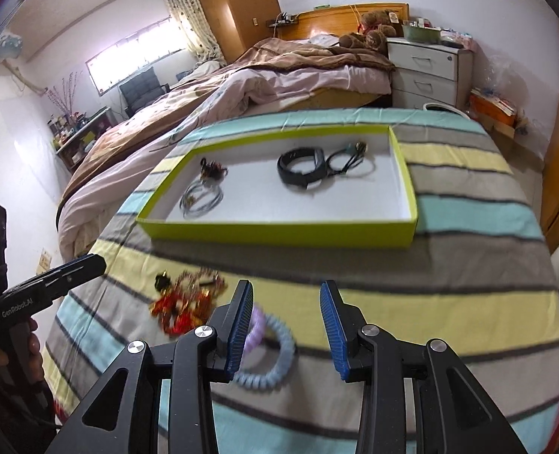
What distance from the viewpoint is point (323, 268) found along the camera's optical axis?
0.174 meters

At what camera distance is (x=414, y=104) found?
96.3 cm

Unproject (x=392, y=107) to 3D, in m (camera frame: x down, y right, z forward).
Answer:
(-0.718, 0.669, 1.125)

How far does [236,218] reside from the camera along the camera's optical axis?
0.233 meters

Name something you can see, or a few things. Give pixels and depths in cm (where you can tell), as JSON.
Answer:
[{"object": "thin black cord", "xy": [348, 161]}, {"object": "striped cloth", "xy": [455, 278], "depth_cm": 13.3}, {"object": "black band", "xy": [302, 167]}, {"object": "lime-green tray", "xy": [287, 236], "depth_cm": 18.2}]

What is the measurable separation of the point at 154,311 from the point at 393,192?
247 millimetres

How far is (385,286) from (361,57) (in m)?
1.218

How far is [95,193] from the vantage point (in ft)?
1.819

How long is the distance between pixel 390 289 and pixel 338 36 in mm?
1926

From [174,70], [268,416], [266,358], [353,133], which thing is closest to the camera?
[268,416]

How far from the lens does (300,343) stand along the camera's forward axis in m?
0.140

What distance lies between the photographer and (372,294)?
0.489ft

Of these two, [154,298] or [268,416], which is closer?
[268,416]

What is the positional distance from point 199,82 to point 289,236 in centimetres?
201.8

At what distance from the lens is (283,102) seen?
814 mm

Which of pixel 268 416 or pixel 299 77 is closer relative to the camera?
pixel 268 416

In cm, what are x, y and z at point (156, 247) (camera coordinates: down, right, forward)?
(2.3, -14.1, 23.9)

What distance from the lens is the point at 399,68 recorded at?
2.864ft
